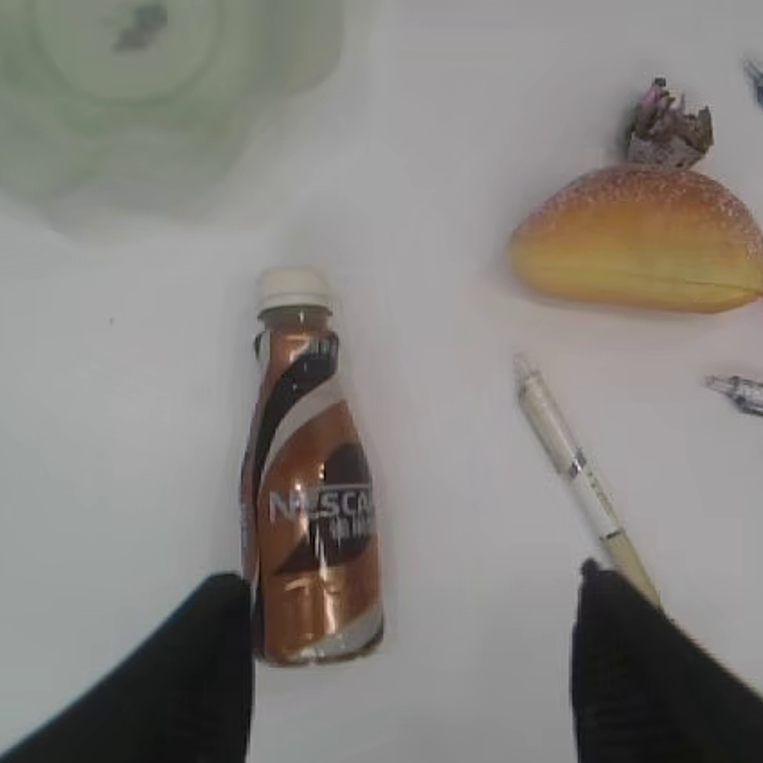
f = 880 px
How far is the cream-barrelled pen from where the picture was taken? A rough figure will do. Write numbers in words.
Answer:
four hundred seventeen millimetres
Along the approach direction, how far is the coffee bottle past the fingertips? A rough figure will do. Write numbers in words.
Answer:
two hundred nineteen millimetres
